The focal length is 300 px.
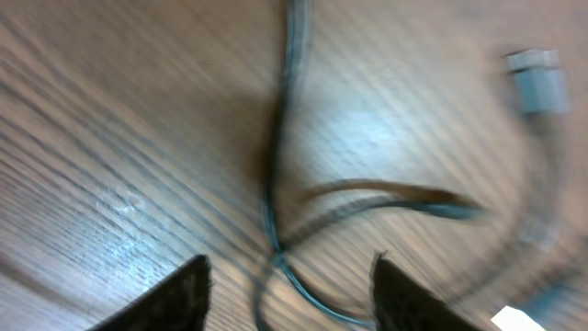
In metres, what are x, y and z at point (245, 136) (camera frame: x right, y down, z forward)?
(-0.019, -0.011, 0.116)

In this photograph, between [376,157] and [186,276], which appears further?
[376,157]

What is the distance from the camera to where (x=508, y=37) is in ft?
0.384

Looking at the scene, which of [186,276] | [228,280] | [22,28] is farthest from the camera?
[228,280]

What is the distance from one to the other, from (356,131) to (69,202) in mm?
116

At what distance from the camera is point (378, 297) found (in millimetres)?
88

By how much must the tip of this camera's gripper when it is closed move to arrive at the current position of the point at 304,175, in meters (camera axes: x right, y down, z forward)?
(0.005, -0.030, 0.028)

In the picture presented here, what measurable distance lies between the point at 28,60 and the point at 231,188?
8.1 centimetres

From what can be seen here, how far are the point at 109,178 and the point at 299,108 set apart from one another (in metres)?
0.078

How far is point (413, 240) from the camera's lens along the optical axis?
140mm

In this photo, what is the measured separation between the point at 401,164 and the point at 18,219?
155mm

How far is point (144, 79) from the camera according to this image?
0.346 feet

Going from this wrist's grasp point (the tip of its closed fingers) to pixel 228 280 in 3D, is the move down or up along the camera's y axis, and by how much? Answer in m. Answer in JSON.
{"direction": "down", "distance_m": 0.018}

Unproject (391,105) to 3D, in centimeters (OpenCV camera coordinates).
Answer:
(3.9, -2.4, 11.9)

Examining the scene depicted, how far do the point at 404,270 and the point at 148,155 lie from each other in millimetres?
127

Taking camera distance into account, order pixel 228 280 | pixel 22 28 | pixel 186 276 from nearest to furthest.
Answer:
pixel 186 276
pixel 22 28
pixel 228 280

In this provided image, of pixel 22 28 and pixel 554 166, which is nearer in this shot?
pixel 22 28

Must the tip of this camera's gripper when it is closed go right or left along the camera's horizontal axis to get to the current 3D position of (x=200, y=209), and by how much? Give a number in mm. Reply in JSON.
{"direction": "left", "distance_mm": 38}

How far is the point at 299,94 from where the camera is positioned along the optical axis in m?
0.114

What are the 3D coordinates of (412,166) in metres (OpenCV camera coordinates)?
(0.051, 0.000, 0.128)

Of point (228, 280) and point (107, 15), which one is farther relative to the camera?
point (228, 280)

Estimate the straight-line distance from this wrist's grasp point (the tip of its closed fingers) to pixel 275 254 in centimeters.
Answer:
3.9

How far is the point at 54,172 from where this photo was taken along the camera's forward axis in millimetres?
111

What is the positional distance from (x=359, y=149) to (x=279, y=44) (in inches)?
2.02

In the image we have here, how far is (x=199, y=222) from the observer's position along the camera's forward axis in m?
0.124

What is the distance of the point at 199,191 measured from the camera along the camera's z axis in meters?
0.120

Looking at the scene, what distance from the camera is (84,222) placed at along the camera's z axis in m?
0.118
